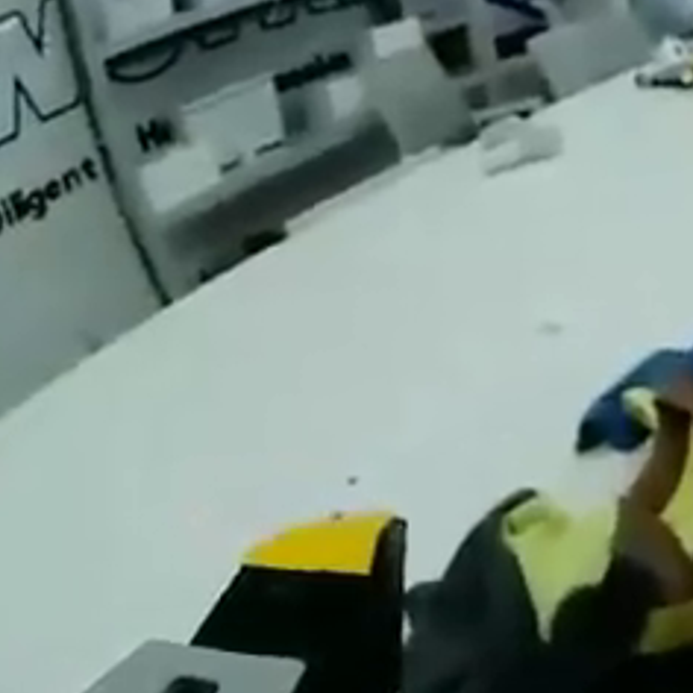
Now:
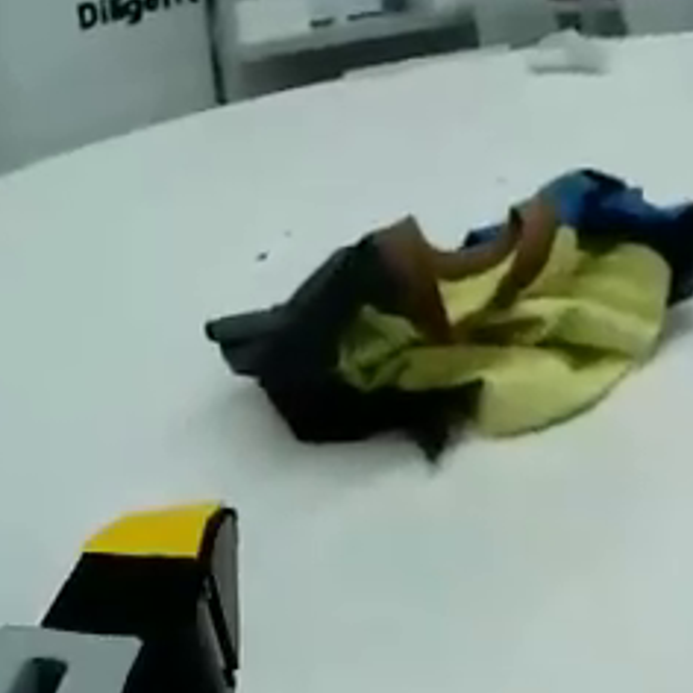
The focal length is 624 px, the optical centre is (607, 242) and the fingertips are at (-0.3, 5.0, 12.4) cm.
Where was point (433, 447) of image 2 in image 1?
out of view
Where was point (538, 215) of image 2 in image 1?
out of view
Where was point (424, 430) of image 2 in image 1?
out of view
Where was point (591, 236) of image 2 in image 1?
out of view
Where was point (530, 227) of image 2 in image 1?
out of view
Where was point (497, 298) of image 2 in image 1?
out of view
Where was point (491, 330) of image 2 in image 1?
out of view
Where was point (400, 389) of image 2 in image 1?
[646, 654]
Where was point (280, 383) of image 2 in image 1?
out of view
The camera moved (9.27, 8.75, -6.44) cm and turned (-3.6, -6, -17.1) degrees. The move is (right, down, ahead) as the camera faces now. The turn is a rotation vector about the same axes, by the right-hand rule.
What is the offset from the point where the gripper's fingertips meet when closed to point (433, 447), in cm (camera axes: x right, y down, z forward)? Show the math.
Same point in image 1: out of view, so can't triangulate
Depth ≈ 26.8 cm
Right of the camera ≈ -8.0 cm
Down from the camera ≈ 9.4 cm
From the fingertips = (right, down, depth) - fingertips = (-8.0, 9.4, 26.8) - (-0.3, 5.0, 12.4) = (-7.7, 4.4, 14.4) cm
Between the fingers? no
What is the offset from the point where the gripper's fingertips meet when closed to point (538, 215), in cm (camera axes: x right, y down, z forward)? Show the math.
Same point in image 1: out of view, so can't triangulate
Depth ≈ 34.0 cm
Right of the camera = (x - centre x) × depth / focal length = (538 - 607) × 34.0 / 624 = -3.8 cm
Down from the camera = (y - centre y) × depth / focal length = (215 - 242) × 34.0 / 624 = -1.5 cm
From the fingertips = (right, down, depth) - fingertips = (-3.8, -1.5, 34.0) - (-0.3, 5.0, 12.4) = (-3.5, -6.5, 21.6) cm
Between the fingers? no
